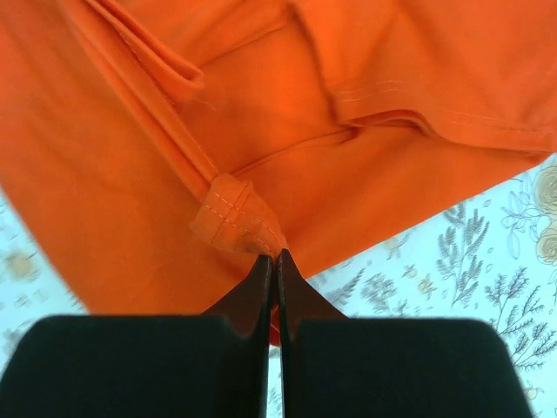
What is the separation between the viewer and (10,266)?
0.22 meters

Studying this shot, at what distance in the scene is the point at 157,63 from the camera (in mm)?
183

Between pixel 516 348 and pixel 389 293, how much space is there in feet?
0.37

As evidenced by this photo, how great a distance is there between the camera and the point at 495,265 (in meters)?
0.24

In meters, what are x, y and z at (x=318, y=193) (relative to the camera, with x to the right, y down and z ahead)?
(0.025, -0.012, 0.218)

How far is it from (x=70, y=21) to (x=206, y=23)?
0.231 feet

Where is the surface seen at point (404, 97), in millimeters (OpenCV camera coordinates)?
(72, -66, 196)

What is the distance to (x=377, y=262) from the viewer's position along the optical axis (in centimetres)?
23.8

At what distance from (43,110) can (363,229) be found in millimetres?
206

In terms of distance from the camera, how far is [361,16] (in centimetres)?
20.1

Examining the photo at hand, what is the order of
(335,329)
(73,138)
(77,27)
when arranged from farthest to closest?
(73,138)
(77,27)
(335,329)

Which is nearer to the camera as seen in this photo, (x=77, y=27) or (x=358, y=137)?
(x=77, y=27)

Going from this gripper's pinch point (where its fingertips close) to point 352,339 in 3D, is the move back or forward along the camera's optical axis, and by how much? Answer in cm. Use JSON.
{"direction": "back", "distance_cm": 11.7}

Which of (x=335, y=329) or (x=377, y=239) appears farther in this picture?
(x=377, y=239)

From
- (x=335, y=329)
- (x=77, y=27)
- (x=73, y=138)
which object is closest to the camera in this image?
(x=335, y=329)

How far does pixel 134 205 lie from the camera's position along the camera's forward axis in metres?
0.21

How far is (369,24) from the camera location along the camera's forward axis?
0.20 m

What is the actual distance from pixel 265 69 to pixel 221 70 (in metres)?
0.03

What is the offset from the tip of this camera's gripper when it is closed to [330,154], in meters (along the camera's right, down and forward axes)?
(0.034, -0.056, 0.066)

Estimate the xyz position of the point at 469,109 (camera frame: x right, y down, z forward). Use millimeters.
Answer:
(119, -65, 212)

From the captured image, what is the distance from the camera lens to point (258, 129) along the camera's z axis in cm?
21.2

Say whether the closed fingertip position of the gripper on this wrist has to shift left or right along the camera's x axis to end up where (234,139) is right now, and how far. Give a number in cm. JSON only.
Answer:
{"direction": "left", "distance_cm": 2.6}

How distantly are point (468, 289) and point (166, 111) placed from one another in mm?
235

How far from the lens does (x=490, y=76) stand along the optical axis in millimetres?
212

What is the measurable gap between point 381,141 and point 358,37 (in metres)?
0.06

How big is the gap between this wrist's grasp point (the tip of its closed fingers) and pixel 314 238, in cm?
7.0
